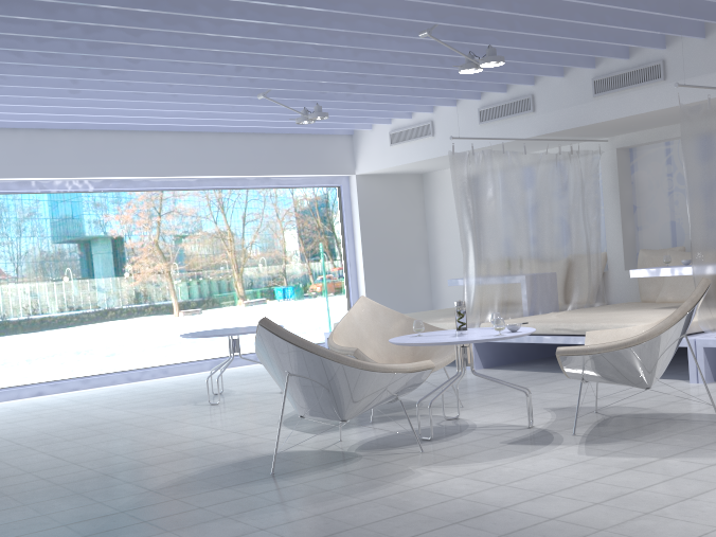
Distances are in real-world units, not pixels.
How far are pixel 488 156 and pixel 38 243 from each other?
5228mm

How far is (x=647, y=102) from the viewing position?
7555 millimetres

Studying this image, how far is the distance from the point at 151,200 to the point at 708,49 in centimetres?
661

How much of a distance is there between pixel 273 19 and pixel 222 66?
4.79ft

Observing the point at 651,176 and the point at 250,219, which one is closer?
the point at 651,176

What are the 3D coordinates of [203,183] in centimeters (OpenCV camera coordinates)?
(-160, -88, 983)

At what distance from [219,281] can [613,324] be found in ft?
20.2

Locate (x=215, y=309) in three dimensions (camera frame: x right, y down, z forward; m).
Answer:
(-1.76, 0.51, 11.66)

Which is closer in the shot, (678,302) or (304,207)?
(678,302)

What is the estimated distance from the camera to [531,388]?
260 inches

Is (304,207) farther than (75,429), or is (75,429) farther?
(304,207)

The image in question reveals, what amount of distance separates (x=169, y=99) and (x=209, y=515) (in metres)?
4.88

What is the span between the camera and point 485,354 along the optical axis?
26.2 feet

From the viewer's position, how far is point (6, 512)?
13.7 ft

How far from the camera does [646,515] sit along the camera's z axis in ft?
10.8

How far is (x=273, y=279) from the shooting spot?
1217 cm

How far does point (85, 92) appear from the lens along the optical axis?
296 inches

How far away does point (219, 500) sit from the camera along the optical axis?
13.3 ft

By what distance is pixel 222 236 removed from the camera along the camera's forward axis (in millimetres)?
11772

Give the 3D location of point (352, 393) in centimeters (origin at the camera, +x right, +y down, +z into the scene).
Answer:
(-3, 60, 448)

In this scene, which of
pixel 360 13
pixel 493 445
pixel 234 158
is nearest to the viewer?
pixel 493 445

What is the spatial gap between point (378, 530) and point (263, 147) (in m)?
7.16

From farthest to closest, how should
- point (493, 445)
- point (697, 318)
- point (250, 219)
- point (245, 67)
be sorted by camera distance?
point (250, 219) > point (245, 67) > point (697, 318) > point (493, 445)
